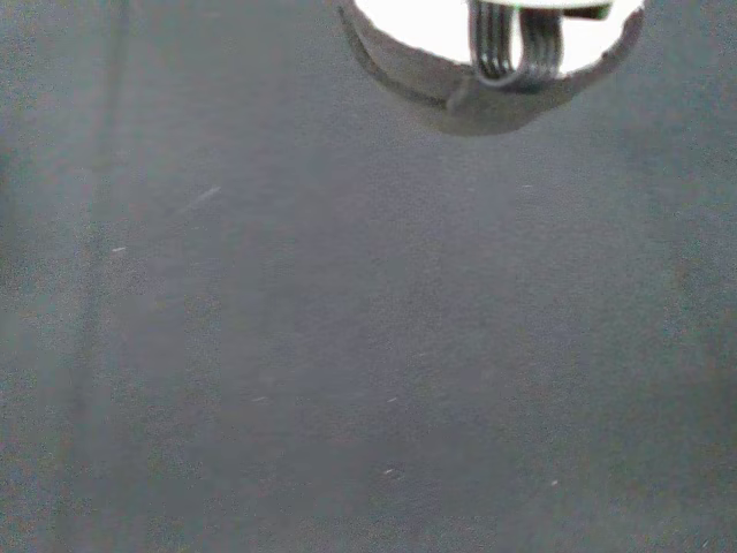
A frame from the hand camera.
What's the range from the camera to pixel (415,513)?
22 centimetres
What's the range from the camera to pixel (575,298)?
26 centimetres
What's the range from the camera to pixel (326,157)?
30 centimetres
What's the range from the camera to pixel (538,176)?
28 centimetres
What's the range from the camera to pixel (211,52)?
34 centimetres
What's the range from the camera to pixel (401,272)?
27 centimetres
